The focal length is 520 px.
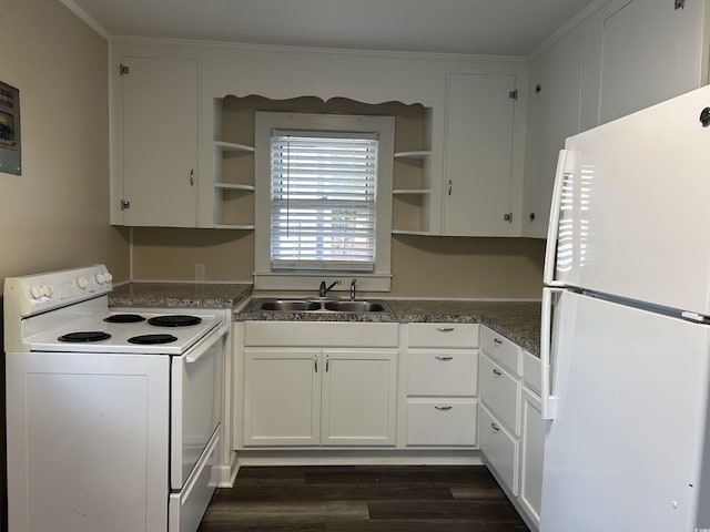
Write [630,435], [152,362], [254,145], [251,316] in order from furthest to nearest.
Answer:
[254,145] → [251,316] → [152,362] → [630,435]

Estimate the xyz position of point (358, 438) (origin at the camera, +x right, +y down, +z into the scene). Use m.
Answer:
(0.02, 0.96, 2.92)

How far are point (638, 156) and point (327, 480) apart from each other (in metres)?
2.25

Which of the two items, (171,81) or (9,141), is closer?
(9,141)

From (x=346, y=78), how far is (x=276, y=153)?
0.66m

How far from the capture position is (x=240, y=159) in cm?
337

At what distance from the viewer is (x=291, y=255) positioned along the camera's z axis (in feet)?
11.2

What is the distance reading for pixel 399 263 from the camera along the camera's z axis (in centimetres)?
349

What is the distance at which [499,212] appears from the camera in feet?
10.4

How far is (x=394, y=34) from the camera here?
2797mm

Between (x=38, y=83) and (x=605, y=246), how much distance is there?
230 centimetres

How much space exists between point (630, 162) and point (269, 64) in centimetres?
230

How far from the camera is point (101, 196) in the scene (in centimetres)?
290

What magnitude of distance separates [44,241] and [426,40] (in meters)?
2.16

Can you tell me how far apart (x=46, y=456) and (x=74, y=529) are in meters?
0.30

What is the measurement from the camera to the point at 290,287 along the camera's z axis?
341cm

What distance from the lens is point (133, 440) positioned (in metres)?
1.93

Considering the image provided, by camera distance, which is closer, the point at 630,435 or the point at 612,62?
the point at 630,435

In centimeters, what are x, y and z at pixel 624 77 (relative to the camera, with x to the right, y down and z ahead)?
(109, -77, 212)

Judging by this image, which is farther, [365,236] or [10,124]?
[365,236]

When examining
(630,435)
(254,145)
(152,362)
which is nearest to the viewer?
(630,435)

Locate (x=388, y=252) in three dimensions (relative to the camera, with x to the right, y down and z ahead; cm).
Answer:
(22, -9, 346)

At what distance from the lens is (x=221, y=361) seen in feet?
8.86
